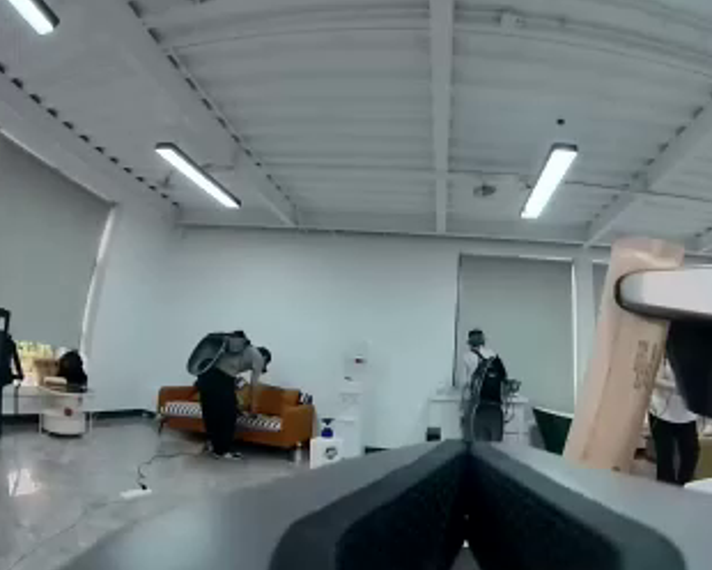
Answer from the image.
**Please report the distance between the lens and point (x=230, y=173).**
Estimated at 385.1 centimeters.

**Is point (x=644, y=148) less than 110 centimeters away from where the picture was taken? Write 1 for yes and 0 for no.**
0

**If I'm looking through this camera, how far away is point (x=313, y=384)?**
Maybe 420.6 centimeters.

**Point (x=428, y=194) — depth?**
368.9 centimeters or so.

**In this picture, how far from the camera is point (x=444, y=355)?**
395.2 centimeters or so.

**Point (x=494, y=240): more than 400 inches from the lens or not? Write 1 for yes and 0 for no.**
0

